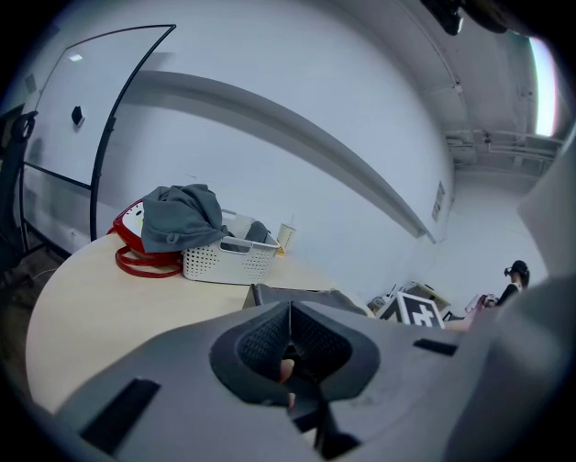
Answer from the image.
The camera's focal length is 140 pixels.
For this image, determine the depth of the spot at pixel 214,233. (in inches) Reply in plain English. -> From where the picture was taken, the spot at pixel 214,233 is about 10.8 in away.
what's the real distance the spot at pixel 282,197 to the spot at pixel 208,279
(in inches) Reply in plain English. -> The vector from the spot at pixel 282,197 to the spot at pixel 208,279 has a length of 26.1 in.
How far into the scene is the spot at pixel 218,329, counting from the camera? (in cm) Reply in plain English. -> The spot at pixel 218,329 is at a depth of 6.0 cm.
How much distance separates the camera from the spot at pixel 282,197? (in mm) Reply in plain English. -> The spot at pixel 282,197 has a depth from the camera of 859 mm.
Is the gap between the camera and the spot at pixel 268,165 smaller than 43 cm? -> no
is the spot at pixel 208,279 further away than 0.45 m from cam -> no
